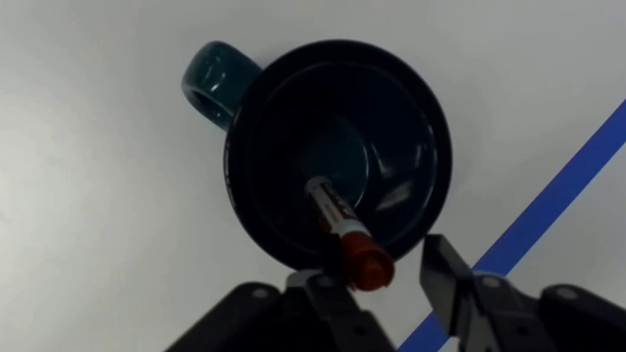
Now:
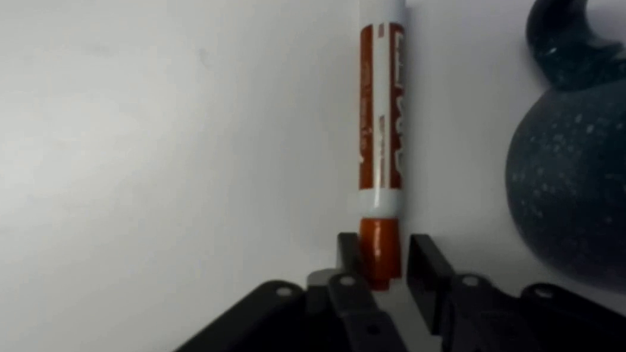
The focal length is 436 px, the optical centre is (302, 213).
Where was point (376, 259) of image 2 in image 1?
moved
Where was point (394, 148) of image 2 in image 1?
moved
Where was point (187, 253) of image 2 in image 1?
[58, 347]
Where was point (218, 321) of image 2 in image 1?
on the gripper
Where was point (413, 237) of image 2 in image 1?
on the gripper
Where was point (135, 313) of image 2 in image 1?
out of view
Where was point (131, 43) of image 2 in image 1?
out of view
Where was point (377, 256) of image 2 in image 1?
moved
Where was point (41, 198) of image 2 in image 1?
out of view
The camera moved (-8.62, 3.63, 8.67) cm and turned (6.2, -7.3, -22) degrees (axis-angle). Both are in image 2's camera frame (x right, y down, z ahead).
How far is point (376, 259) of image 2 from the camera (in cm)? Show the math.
Same point in image 1: it moved, so can't triangulate
Depth ≈ 16.7 cm
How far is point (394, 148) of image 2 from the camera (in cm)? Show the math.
Same point in image 1: it moved, so can't triangulate
Depth ≈ 16.9 cm
